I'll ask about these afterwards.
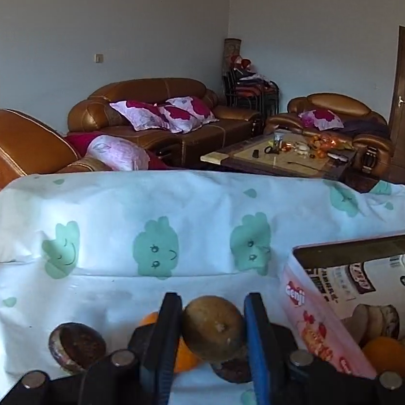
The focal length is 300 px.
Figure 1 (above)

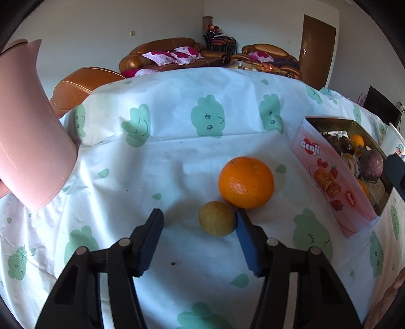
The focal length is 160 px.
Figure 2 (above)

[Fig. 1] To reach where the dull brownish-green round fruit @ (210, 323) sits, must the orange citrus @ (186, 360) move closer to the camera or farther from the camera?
Closer
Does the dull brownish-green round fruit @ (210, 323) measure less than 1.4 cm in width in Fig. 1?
No
